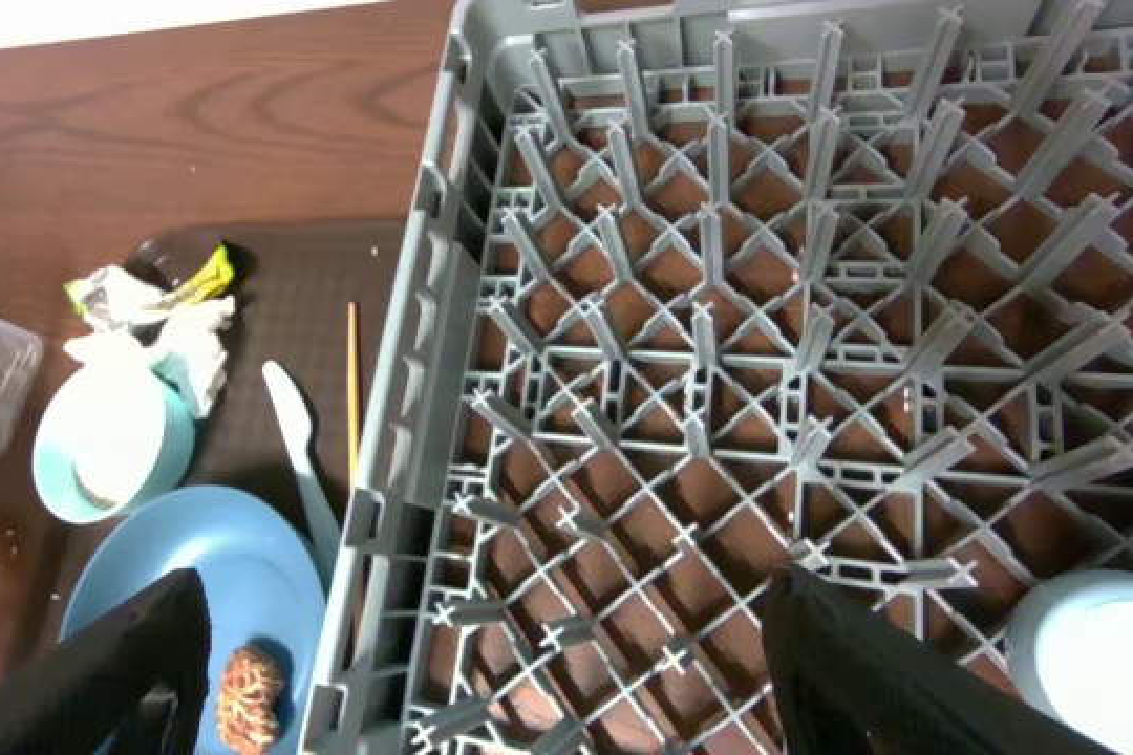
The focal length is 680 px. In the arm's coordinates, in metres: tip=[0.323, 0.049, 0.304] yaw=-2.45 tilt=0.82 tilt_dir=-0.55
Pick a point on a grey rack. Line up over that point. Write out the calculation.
Grey rack: pixel (779, 305)
Going straight down, the gripper lands at: (674, 617)
Offset right in the image ≈ 0.073 m
Offset up in the image ≈ 0.171 m
Image right, in the arm's axes = (cos(yaw), sin(yaw)) = (cos(-2.45), sin(-2.45)) = (-0.770, -0.638)
Image up, in the arm's axes = (-sin(yaw), cos(yaw)) = (0.638, -0.770)
Move = offset right * image right + offset up * image up = 0.073 * (-0.770, -0.638) + 0.171 * (0.638, -0.770) = (0.053, -0.178) m
Goal = tip + move = (0.323, 0.049) + (0.053, -0.178) = (0.376, -0.129) m
Distance to move = sqrt(0.053^2 + (-0.178)^2) = 0.186 m
Lined up already (within 0.02 m)? 0.186 >= 0.02, so no
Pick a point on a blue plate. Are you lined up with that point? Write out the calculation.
Blue plate: pixel (206, 527)
Going straight down, the gripper lands at: (674, 617)
Offset right in the image ≈ -0.299 m
Offset up in the image ≈ 0.053 m
Image right, in the arm's axes = (cos(yaw), sin(yaw)) = (cos(-2.45), sin(-2.45)) = (-0.770, -0.638)
Image up, in the arm's axes = (-sin(yaw), cos(yaw)) = (0.638, -0.770)
Move = offset right * image right + offset up * image up = -0.299 * (-0.770, -0.638) + 0.053 * (0.638, -0.770) = (0.264, 0.150) m
Goal = tip + move = (0.323, 0.049) + (0.264, 0.150) = (0.587, 0.199) m
Distance to move = sqrt(0.264^2 + 0.150^2) = 0.304 m
Lined up (within 0.02 m)? 0.304 >= 0.02, so no
